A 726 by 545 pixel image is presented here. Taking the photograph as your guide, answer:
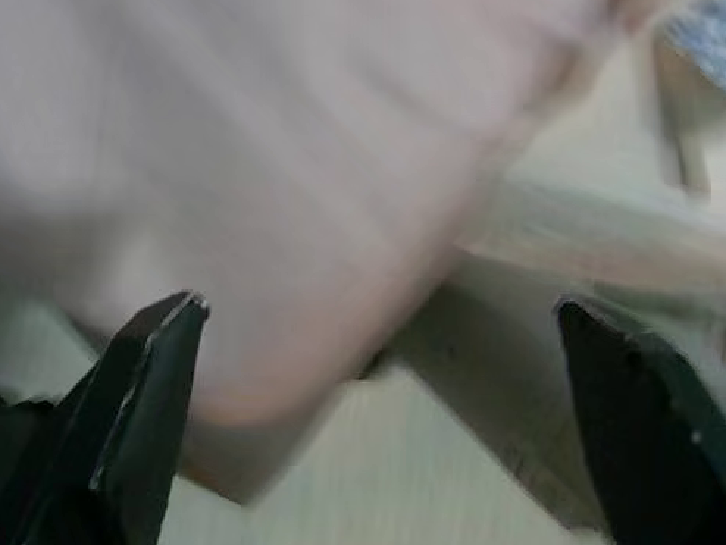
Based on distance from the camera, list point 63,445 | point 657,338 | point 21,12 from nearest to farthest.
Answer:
1. point 63,445
2. point 657,338
3. point 21,12

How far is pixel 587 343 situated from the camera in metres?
0.102

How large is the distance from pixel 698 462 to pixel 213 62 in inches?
5.62

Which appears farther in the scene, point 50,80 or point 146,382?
point 50,80

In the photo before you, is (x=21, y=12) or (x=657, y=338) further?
(x=21, y=12)

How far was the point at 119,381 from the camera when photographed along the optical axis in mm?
76

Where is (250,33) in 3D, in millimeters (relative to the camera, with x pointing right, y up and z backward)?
(-31, 66, -161)

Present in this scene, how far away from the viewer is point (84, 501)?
66 mm

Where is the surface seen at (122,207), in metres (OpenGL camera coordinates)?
(-0.066, 0.018, -0.162)

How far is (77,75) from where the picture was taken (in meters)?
0.148

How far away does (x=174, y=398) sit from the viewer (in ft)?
0.296

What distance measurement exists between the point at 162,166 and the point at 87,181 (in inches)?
0.78

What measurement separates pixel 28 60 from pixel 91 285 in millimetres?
61

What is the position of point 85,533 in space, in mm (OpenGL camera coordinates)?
(-31, -29, -67)

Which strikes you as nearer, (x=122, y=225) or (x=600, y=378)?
(x=600, y=378)

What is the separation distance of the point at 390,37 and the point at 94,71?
3.31 inches

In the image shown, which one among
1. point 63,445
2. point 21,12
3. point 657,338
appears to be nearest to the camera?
point 63,445

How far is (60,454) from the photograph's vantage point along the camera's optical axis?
6.8 centimetres

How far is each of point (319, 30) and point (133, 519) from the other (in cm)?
13.8

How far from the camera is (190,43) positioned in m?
0.157

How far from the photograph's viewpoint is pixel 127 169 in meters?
0.159

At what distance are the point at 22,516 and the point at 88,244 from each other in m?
0.110

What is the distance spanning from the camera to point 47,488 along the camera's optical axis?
0.065m
